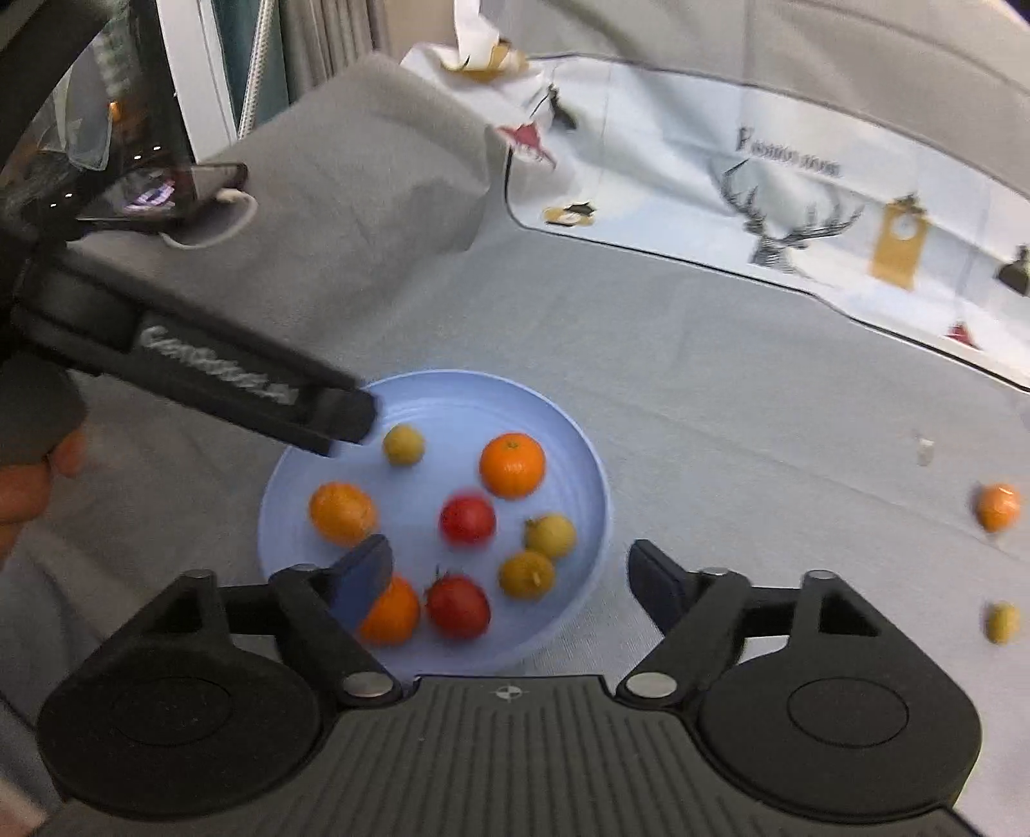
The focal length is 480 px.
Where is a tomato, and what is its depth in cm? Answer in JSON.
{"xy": [456, 602], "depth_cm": 22.0}
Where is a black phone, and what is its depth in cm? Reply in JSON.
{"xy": [152, 199], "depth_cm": 24.0}
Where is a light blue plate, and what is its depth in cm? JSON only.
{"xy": [459, 411], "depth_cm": 31.5}
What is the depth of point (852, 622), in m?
0.071
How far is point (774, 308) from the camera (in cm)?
39.5
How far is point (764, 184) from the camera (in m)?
0.442
